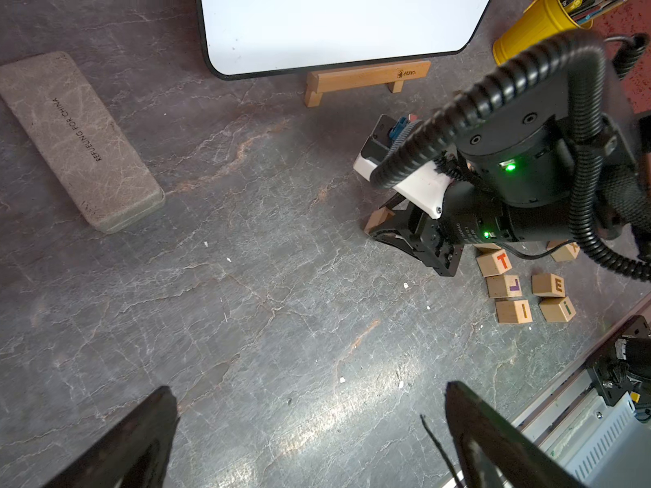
In this image, the depth of the point at (49,119) is roughly 229 mm.
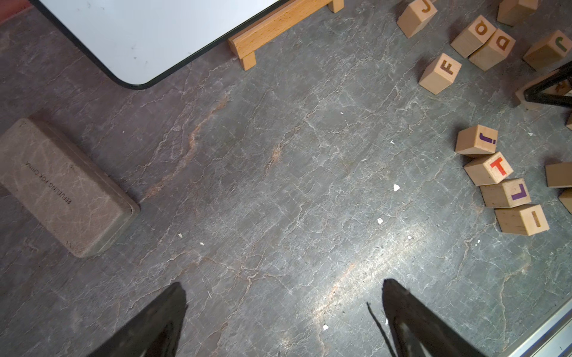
In this image, the depth of the point at (380,155) is roughly 277 mm.
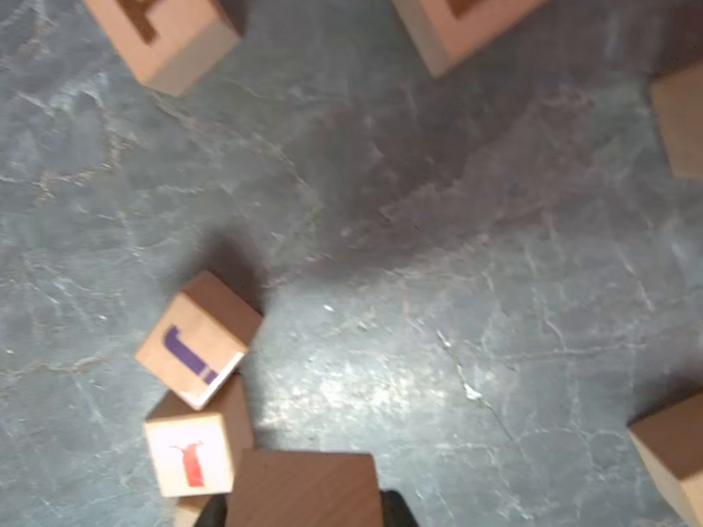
In this image, the depth of the point at (129,16) is roughly 120 mm.
